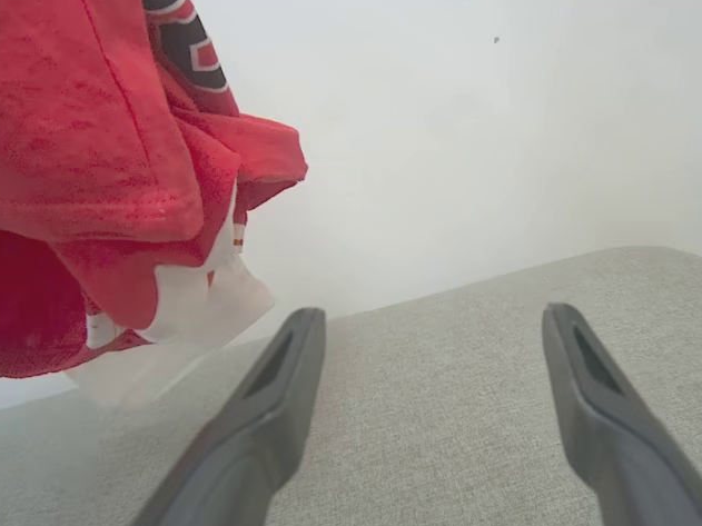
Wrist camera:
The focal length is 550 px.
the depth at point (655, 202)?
Approx. 61.8 cm

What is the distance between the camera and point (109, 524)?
Approx. 29.4 cm

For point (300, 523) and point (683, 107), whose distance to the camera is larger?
Point (683, 107)

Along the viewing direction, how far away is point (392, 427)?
Approx. 30.7 cm

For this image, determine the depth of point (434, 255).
Approx. 63.8 cm

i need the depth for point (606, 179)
Approx. 61.2 cm

